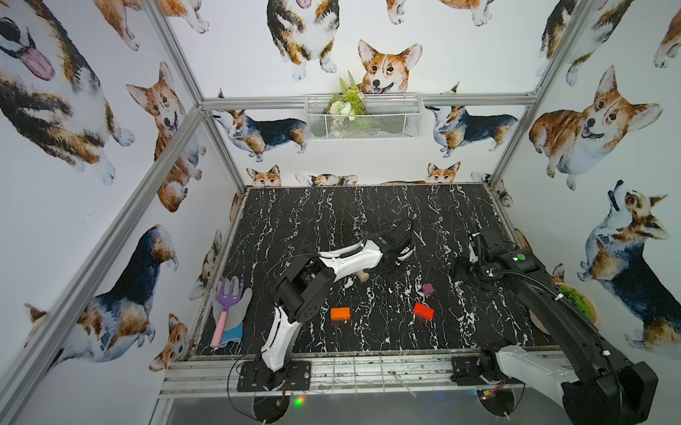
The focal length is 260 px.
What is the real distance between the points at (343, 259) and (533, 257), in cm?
39.1
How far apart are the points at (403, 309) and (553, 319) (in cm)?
47.5
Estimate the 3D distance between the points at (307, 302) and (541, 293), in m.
0.437
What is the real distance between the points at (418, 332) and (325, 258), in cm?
48.2
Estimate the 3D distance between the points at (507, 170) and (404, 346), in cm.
87.8
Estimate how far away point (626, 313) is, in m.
0.668
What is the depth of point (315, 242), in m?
1.048
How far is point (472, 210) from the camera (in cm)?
114.6
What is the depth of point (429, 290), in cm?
89.5
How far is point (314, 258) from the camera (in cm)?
54.9
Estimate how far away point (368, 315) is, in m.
0.864
